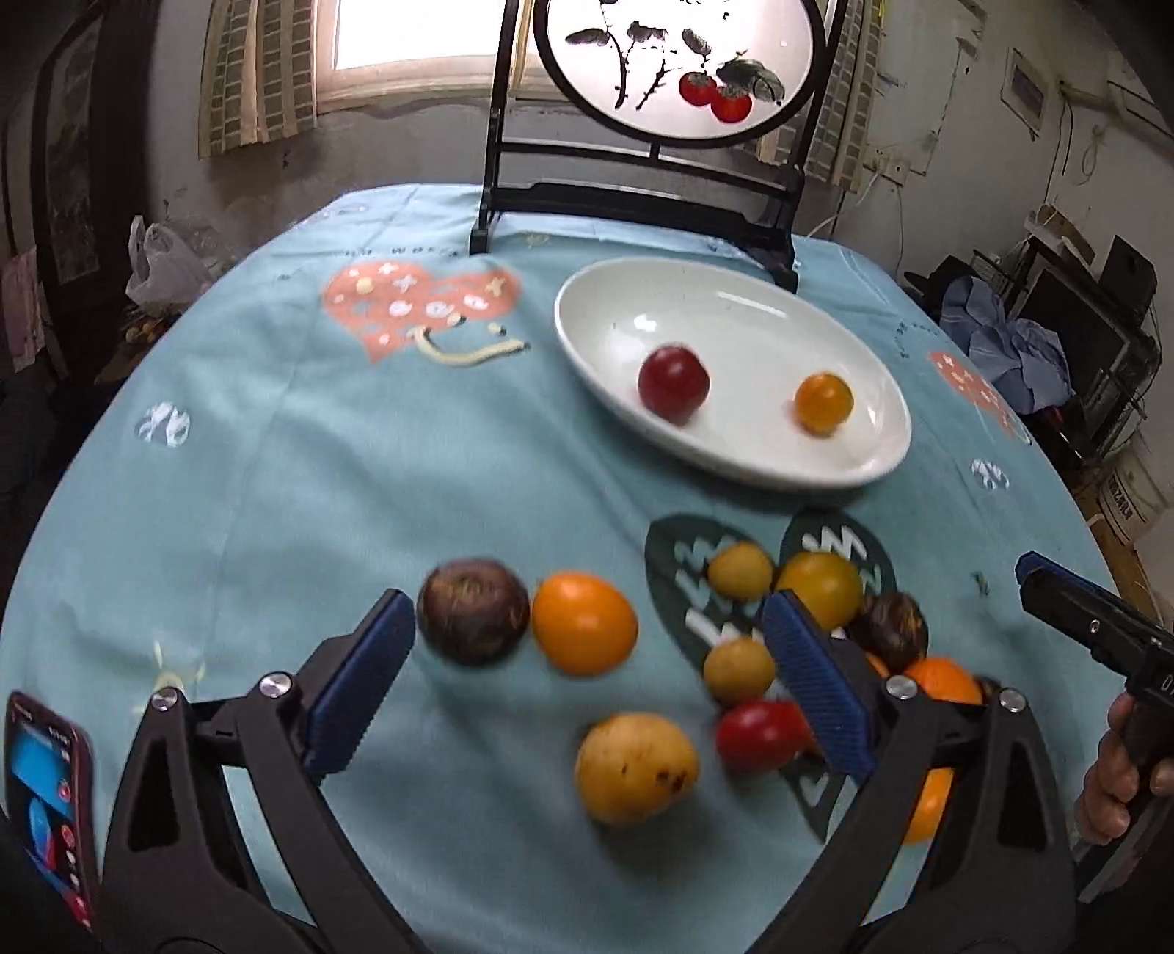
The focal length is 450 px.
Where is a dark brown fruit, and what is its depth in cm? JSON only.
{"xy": [474, 611], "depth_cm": 14.6}
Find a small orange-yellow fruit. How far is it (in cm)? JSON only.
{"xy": [824, 402], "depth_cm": 25.0}
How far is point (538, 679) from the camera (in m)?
0.15
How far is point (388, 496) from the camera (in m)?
0.19
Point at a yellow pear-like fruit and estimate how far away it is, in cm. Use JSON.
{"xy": [635, 769], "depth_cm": 10.8}
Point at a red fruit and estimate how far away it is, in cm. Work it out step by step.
Pixel: (673, 384)
Endpoints: (645, 361), (701, 404)
Apparent span = √((701 - 645)² + (404 - 361)²) = 71 px
Physical span ≈ 3.8 cm
Distance = focal length · physical span / apparent span = 450 · 3.8 / 71 = 24.1 cm
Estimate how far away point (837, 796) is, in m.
0.12
